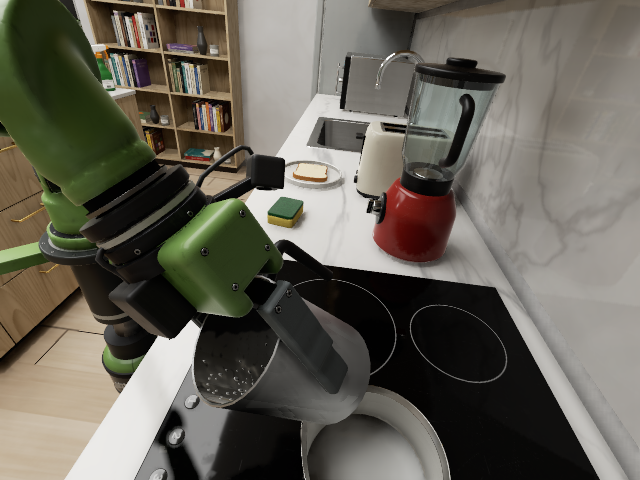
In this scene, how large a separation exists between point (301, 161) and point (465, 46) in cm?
68.2

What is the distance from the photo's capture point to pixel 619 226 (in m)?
0.41

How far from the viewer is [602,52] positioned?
47.0 cm

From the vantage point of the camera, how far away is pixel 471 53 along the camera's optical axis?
0.99 meters

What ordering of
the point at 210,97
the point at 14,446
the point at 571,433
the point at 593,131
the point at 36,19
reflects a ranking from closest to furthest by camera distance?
the point at 36,19, the point at 571,433, the point at 593,131, the point at 14,446, the point at 210,97

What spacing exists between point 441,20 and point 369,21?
0.83m

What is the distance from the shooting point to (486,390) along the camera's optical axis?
17.03 inches

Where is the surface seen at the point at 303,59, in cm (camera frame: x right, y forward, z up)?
(-14.8, 277.1, 161.7)

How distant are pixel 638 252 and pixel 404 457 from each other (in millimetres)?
372

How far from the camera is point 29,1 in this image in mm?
123

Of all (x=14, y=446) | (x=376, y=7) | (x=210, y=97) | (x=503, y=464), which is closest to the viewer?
(x=503, y=464)

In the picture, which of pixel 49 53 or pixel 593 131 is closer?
pixel 49 53

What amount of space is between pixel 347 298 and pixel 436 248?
0.23 meters

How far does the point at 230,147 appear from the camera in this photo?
128.97 inches

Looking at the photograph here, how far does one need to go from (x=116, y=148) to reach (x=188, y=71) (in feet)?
10.13

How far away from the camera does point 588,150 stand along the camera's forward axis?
0.47 m

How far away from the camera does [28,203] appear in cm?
130.3

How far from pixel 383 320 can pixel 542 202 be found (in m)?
0.36

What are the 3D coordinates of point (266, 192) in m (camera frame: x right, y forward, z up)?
(-0.154, 0.890, 0.137)

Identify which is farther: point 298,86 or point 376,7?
point 298,86

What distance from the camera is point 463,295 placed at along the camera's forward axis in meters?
0.59

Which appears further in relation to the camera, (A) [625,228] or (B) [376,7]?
(B) [376,7]

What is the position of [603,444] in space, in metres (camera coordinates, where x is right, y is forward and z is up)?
(0.359, 0.392, -0.259)
